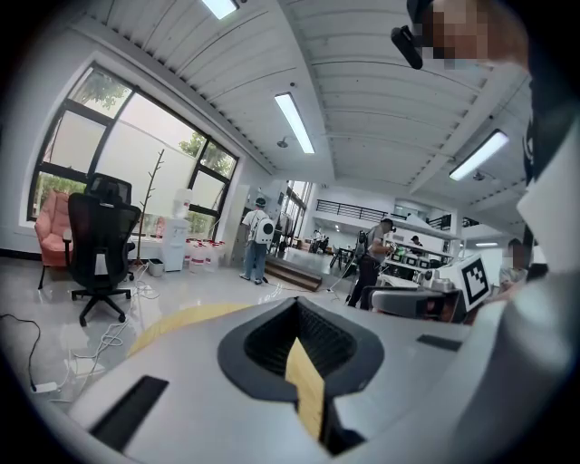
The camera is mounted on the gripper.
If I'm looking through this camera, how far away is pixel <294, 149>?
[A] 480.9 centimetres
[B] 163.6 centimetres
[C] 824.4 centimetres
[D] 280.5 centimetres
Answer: [D] 280.5 centimetres
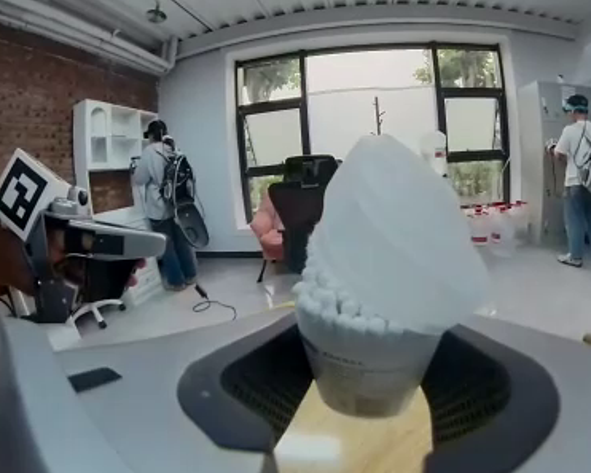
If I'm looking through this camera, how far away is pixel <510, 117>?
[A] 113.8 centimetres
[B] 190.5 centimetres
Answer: [B] 190.5 centimetres
